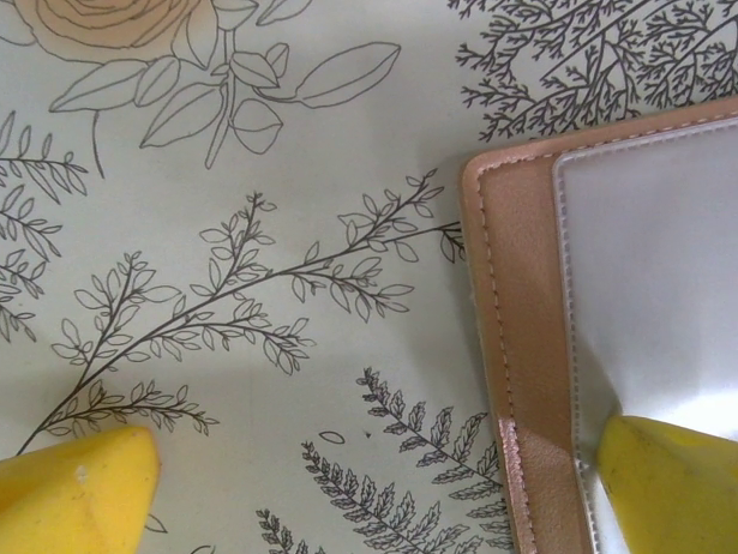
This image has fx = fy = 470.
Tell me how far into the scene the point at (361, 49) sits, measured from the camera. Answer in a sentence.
The point at (361, 49) sits about 8.4 centimeters away.

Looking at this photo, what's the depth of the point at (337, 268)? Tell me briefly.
9.0 centimeters, roughly.

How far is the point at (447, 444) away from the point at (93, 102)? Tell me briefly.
About 9.5 centimeters.

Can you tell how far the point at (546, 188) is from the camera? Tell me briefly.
Around 8.3 centimeters.

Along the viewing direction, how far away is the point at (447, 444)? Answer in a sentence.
The camera is 9.6 centimeters from the point at (447, 444).

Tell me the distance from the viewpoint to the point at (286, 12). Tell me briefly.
8.3 centimeters from the camera.

